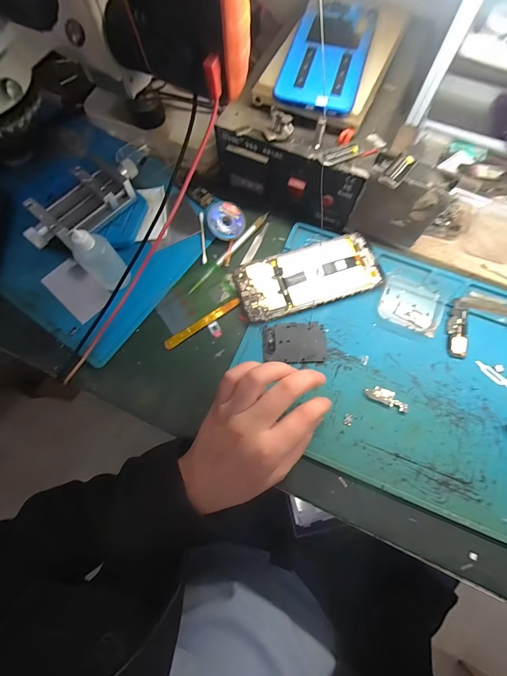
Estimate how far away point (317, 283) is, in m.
0.33
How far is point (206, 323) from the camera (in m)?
0.32
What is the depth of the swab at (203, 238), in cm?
35.4
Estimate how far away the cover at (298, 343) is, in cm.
31.4
